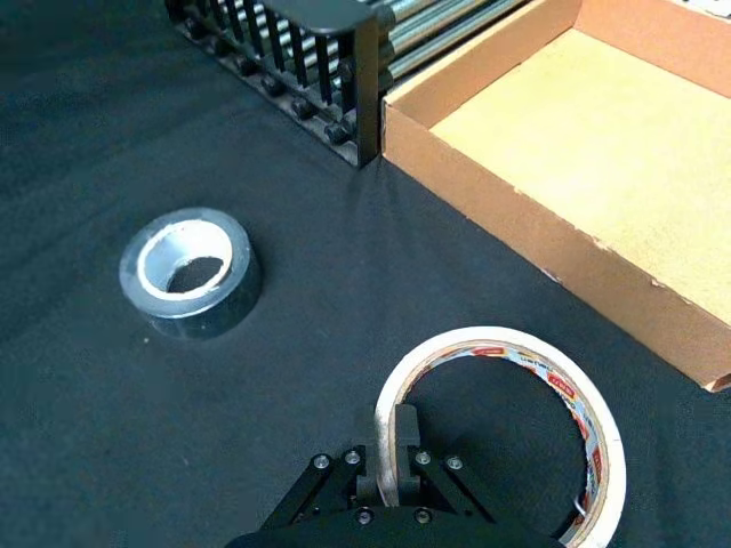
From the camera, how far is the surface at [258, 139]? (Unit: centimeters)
about 27.5 centimeters
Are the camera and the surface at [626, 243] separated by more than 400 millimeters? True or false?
false
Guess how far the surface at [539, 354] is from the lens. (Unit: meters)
about 0.186 meters
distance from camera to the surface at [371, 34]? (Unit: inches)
about 7.8 inches
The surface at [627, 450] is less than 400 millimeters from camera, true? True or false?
true
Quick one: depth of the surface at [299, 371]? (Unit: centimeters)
about 19.6 centimeters
